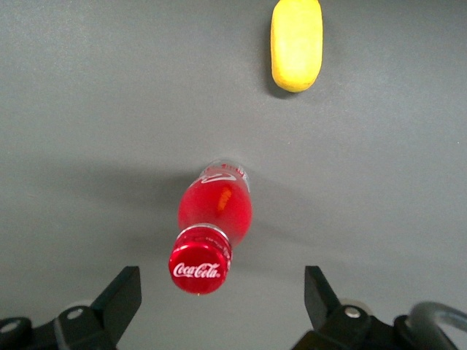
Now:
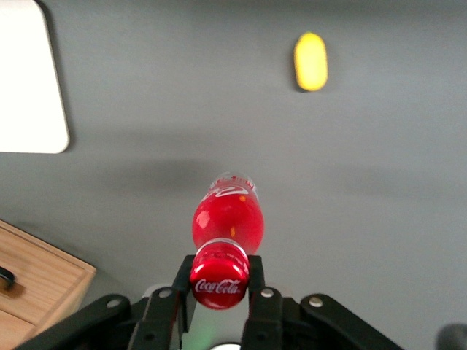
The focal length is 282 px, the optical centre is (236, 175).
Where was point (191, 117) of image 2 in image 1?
[86, 115]
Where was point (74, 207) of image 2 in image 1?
out of view
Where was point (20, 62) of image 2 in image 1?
out of view
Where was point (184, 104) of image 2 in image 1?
[77, 91]
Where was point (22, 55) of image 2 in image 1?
out of view
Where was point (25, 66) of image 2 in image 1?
out of view
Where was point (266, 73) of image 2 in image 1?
[222, 58]
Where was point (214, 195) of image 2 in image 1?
moved
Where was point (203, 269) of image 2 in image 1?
moved
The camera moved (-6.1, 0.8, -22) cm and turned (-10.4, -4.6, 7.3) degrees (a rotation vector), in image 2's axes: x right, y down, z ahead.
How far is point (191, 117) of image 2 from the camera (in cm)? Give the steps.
Same point in image 1: (86, 115)
Lens distortion: small
With the camera's turn undone = (86, 115) rotated by (10.4, 4.6, -7.3) degrees = (98, 81)
Parallax in x = 98 - 191 = -93 px
Pixels from centre = 98 - 236 = -138 px
Depth = (focal length · move right - pixels from centre · move ahead) / parallax = (282 · (-6.1) - (-138) · (-22)) / (-93) = (-1720.2 - 3036) / (-93) = -4756.2 / (-93) = 51.1 cm
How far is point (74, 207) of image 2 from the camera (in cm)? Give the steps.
Same point in image 1: out of view, so can't triangulate
Estimated depth ≈ 58.7 cm
